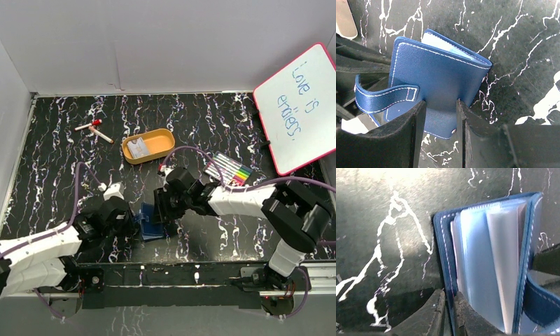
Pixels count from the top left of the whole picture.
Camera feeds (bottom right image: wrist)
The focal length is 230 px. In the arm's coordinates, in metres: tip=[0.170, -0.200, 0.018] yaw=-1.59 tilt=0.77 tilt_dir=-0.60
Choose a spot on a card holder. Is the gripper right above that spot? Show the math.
Card holder: at (490, 261)
Going straight down, the gripper lands at: (446, 294)
Gap right in the picture ≈ 0.027 m
Gap up in the picture ≈ 0.022 m
Picture right, in the arm's axes = (cos(yaw), sin(yaw)) = (cos(-1.59), sin(-1.59)) = (-0.019, -1.000)
Picture up, in the arm's axes = (-sin(yaw), cos(yaw)) = (1.000, -0.019)
Move = gap right × picture right + gap up × picture up = 0.027 × (-0.019, -1.000) + 0.022 × (1.000, -0.019) = (0.021, -0.027) m
New position = tip + move = (0.170, -0.200) + (0.021, -0.027) = (0.191, -0.227) m
Distance to move = √(0.021² + (-0.027)²) = 0.034 m
Lined up (within 0.02 m)? 0.034 ≥ 0.02, so no
